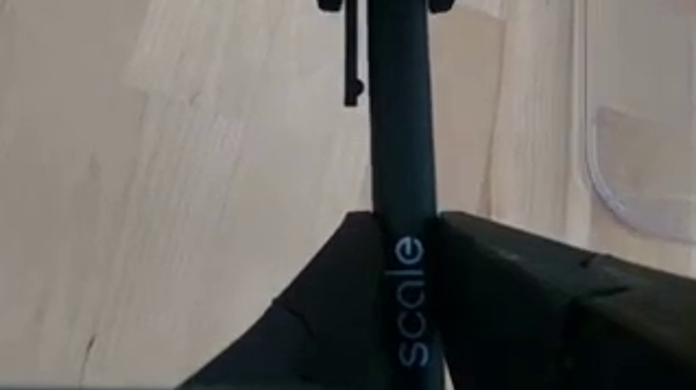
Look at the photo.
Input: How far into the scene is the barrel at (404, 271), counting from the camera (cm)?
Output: 10.0
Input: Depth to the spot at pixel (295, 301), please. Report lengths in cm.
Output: 7.5
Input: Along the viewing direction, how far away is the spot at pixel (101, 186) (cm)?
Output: 23.4
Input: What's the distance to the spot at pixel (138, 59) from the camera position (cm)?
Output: 25.0
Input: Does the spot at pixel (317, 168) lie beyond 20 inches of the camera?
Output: no
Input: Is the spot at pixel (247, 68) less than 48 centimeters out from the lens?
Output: yes
